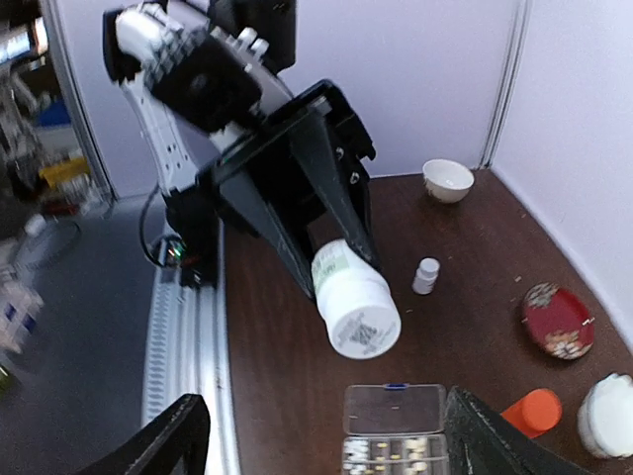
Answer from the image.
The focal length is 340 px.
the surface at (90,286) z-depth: 53.0 cm
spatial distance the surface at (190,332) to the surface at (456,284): 45.0 cm
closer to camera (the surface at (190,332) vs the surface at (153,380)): the surface at (153,380)
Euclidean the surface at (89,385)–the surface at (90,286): 20.9 cm
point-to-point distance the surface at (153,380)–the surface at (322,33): 68.1 cm
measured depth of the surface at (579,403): 37.0 cm
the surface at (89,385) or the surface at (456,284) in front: the surface at (89,385)
